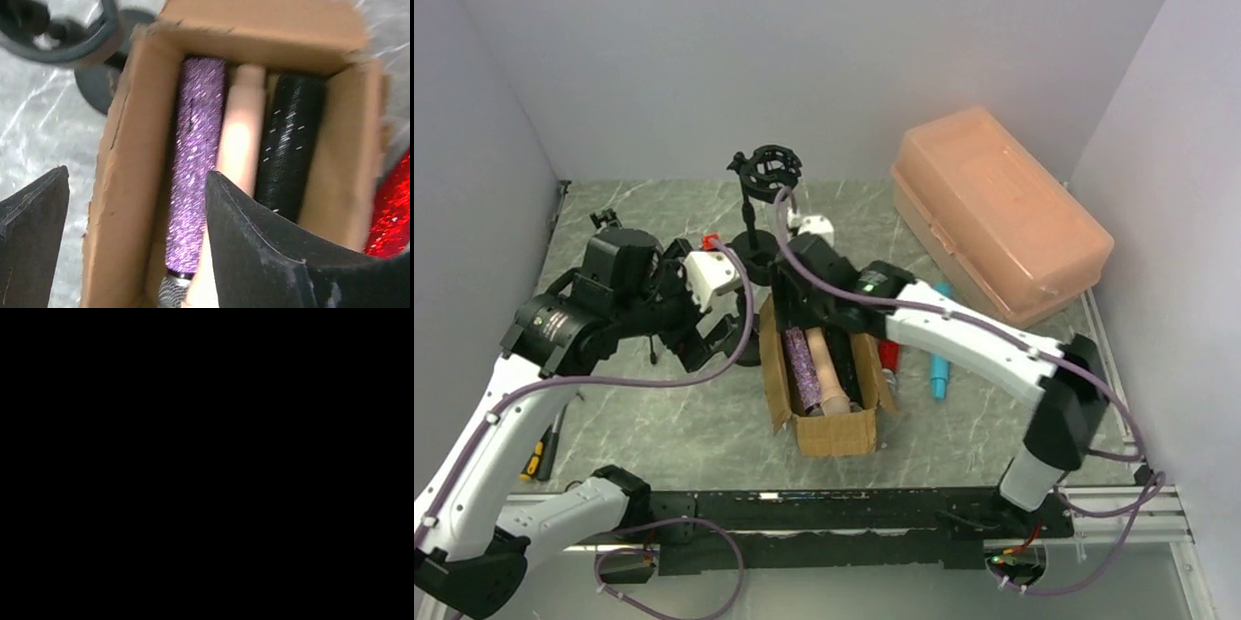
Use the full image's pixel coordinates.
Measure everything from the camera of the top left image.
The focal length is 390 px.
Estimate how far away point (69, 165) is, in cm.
40.5
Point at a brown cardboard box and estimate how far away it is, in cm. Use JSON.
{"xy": [265, 9], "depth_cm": 24.7}
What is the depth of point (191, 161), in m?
0.33
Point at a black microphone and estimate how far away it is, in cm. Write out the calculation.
Position in the image: (293, 140)
Opposite edges: (262, 139), (313, 151)
Span in pixels = sqrt((313 - 262)^2 + (151 - 139)^2) = 52 px
True span: about 4.2 cm
Depth = focal length * true span / span in pixels = 390 * 4.2 / 52 = 31.5 cm
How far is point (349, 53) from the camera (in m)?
0.22
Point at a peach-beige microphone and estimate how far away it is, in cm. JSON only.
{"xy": [240, 131], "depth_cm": 32.1}
